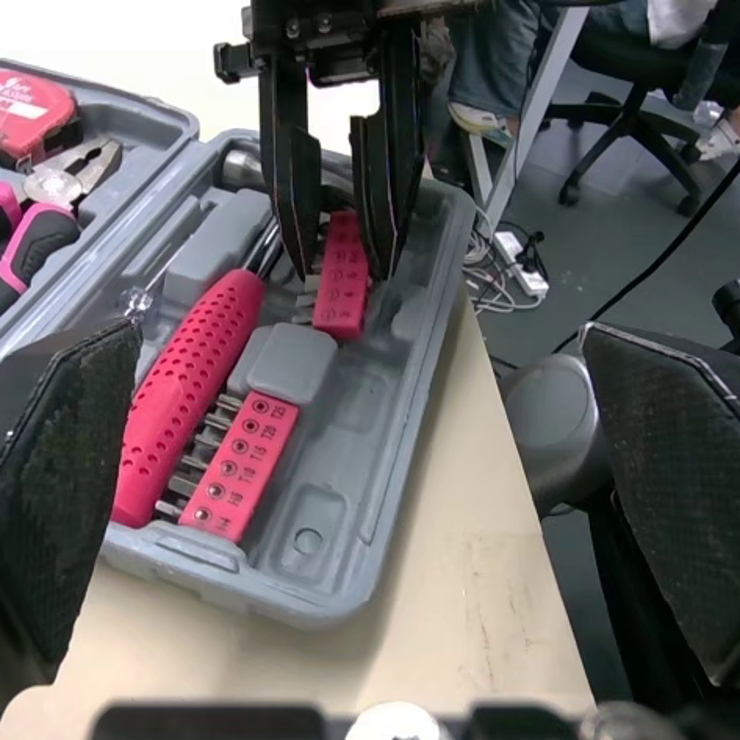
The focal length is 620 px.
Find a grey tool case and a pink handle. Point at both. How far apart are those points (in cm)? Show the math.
Grey tool case: pixel (166, 215), depth ≈ 24.7 cm
Pink handle: pixel (186, 376), depth ≈ 18.9 cm
Gap across the image ≈ 6.8 cm
Depth gap = 24.7 - 18.9 = 5.8 cm
Straight-line distance = sqrt(gap across the image^2 + depth gap^2) = sqrt(6.8^2 + 5.8^2) = 8.9 cm
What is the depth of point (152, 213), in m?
0.241
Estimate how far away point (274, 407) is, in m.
0.192
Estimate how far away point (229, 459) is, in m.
0.176
